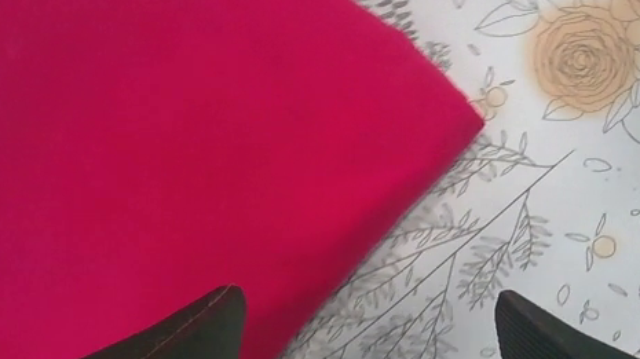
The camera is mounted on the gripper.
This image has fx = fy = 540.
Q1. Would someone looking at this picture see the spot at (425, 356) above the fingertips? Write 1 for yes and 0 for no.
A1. 0

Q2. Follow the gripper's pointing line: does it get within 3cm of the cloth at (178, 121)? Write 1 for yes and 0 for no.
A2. 0

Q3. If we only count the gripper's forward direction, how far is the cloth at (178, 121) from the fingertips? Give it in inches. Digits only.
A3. 3.5

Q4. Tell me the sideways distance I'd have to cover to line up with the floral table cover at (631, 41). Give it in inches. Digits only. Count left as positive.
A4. -4.2

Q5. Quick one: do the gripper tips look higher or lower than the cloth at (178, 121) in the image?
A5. lower

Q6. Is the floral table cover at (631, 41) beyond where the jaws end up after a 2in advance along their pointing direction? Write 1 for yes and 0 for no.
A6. 1

